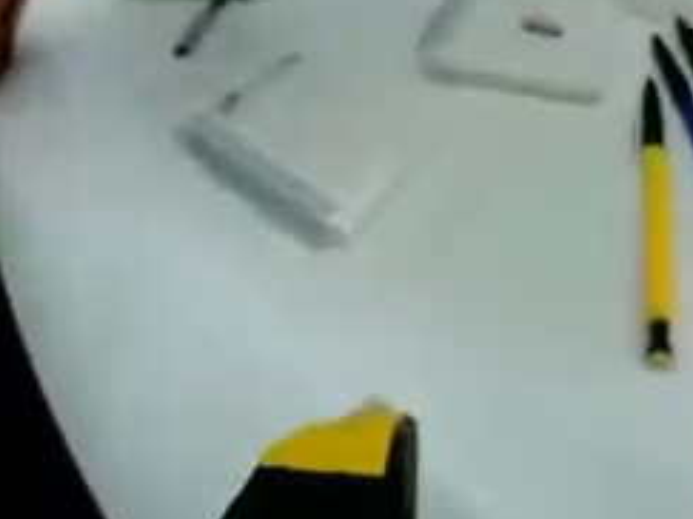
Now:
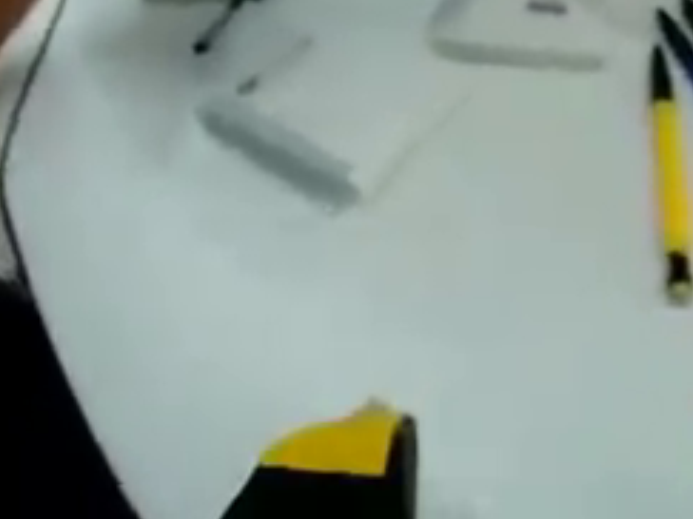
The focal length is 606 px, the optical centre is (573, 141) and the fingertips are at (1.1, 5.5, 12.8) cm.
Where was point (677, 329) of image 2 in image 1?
[658, 390]
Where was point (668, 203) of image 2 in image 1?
[653, 263]
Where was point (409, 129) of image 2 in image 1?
[395, 163]
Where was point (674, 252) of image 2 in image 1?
[656, 319]
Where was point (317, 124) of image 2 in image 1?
[300, 153]
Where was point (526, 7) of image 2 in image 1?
[520, 27]
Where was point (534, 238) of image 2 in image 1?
[517, 290]
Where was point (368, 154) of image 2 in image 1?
[352, 190]
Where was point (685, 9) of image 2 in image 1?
[681, 38]
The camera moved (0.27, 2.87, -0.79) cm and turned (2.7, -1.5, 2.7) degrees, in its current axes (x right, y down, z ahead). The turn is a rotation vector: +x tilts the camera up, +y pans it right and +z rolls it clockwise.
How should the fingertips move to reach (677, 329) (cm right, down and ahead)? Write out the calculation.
Same point in image 1: (658, 390)
Lens distortion: too large to triangulate
Depth ≈ 18.8 cm
Right of the camera ≈ 3.4 cm
Down from the camera ≈ 6.1 cm
Offset = (right, down, depth) - fingertips = (3.4, 6.1, 18.8) - (1.1, 5.5, 12.8) = (2.3, 0.6, 6.0) cm
Is that point where the fingertips would close? no
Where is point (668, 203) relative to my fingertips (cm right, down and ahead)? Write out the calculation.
Same point in image 1: (653, 263)
Lens distortion: small
Corrected for the turn = (653, 263) rotated by (-2.7, 1.5, -2.7) degrees = (677, 289)
Shift in y = 289 - 203 = 86 px
Pixels from centre = 289 - 141 = 148 px
Depth = (focal length * move down - pixels from centre * move ahead) / shift = (606 * 2.87 - 148 * (-0.79)) / 86 = (1739.22 - (-116.92)) / 86 = 1856.14 / 86 = 21.6 cm
Right of the camera = (x - centre x) * depth / focal length = (668 - 573) * 21.6 / 606 = 3.4 cm
Down from the camera = (y - centre y) * depth / focal length = (203 - 141) * 21.6 / 606 = 2.2 cm
Offset = (right, down, depth) - fingertips = (3.4, 2.2, 21.6) - (1.1, 5.5, 12.8) = (2.3, -3.3, 8.8) cm
Is that point where the fingertips would close? no
